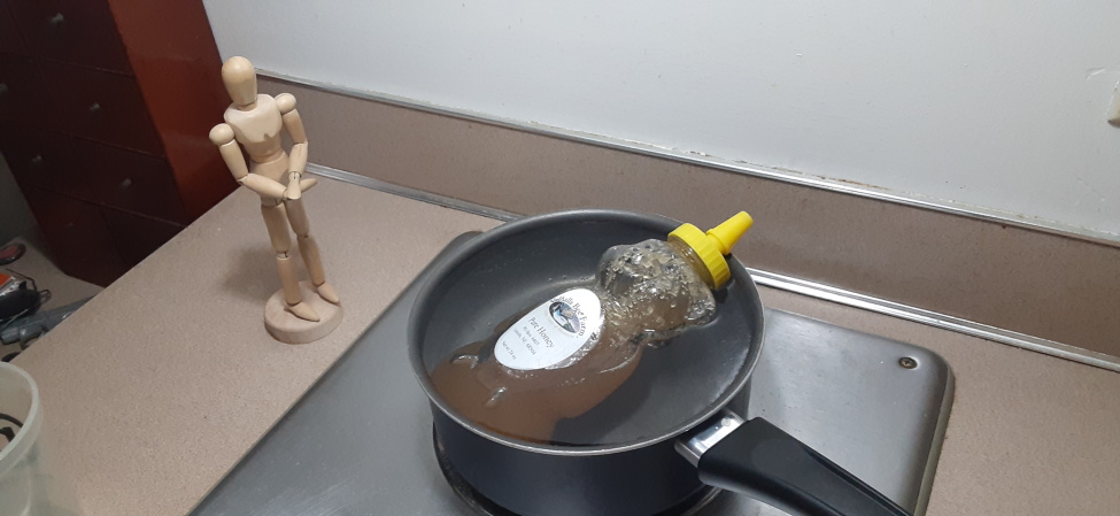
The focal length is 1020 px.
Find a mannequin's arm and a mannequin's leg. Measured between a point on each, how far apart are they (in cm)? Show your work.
Mannequin's arm: pixel (296, 146), depth ≈ 66.4 cm
Mannequin's leg: pixel (285, 260), depth ≈ 69.8 cm
Offset across the image ≈ 7.6 cm
Depth offset = 69.8 - 66.4 = 3.4 cm
Straight-line distance = sqrt(offset across the image^2 + depth offset^2) = sqrt(7.6^2 + 3.4^2) = 8.3 cm
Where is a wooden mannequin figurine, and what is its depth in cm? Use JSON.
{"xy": [277, 198], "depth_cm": 65.3}
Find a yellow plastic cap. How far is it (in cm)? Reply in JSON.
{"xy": [715, 244], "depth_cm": 62.5}
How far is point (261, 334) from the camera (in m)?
0.73
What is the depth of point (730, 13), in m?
0.67
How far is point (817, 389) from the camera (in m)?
0.66
